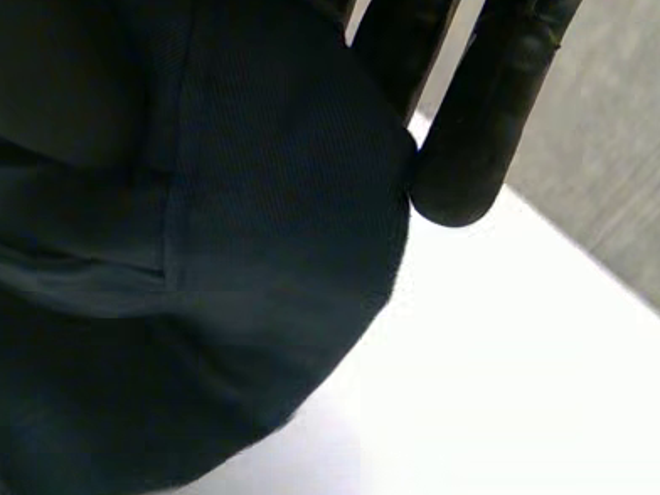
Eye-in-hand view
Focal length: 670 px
The point at <606, 287> has a depth from the camera of 631 mm.
The actual distance between the point at <519, 295> and the point at <635, 244> is close to 183 mm.
The scene depth at the point at <519, 295> is 548 mm.
The depth of the point at <637, 423> is 487 mm.
The picture puts the point at <571, 406> at a depth of 471 mm.
